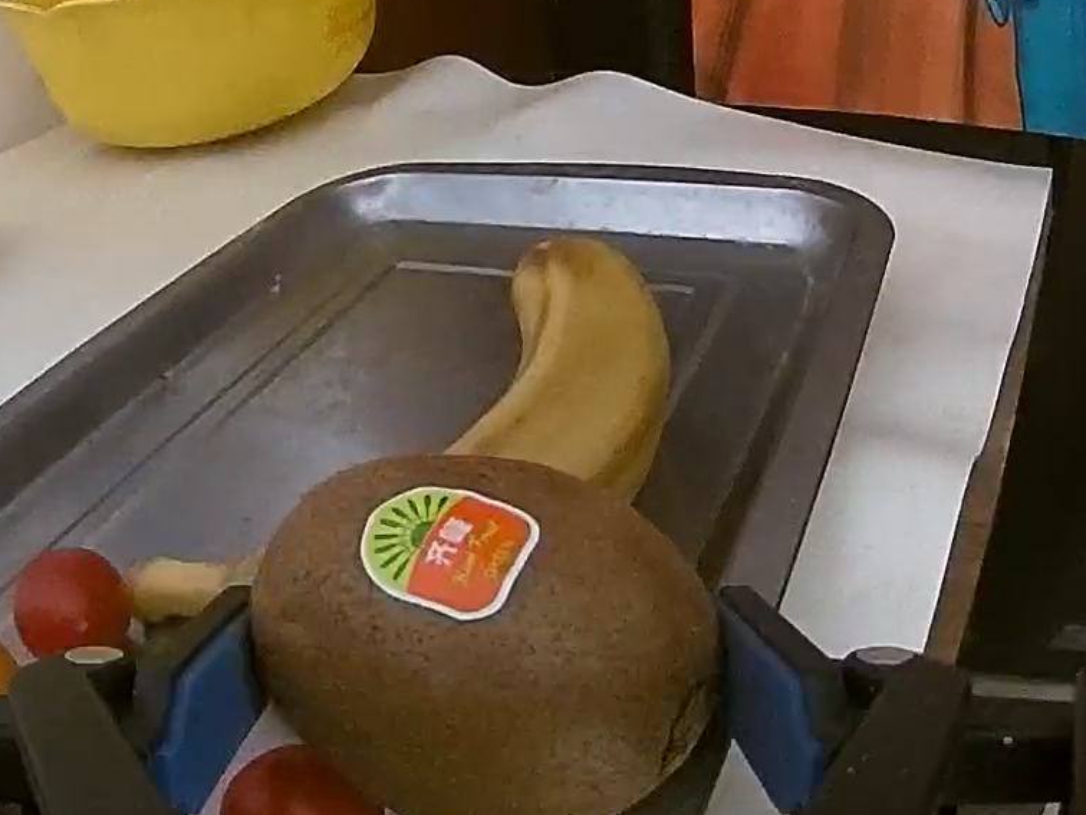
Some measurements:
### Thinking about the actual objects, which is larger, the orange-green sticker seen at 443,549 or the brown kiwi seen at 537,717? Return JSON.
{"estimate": "brown kiwi"}

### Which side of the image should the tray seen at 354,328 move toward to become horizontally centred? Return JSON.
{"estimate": "right"}

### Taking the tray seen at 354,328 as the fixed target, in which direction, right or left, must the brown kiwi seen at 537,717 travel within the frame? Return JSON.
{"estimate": "left"}

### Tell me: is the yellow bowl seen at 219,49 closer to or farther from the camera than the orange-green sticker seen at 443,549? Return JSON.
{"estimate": "farther"}

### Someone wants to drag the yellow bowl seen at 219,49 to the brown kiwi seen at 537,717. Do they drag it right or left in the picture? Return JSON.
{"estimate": "right"}

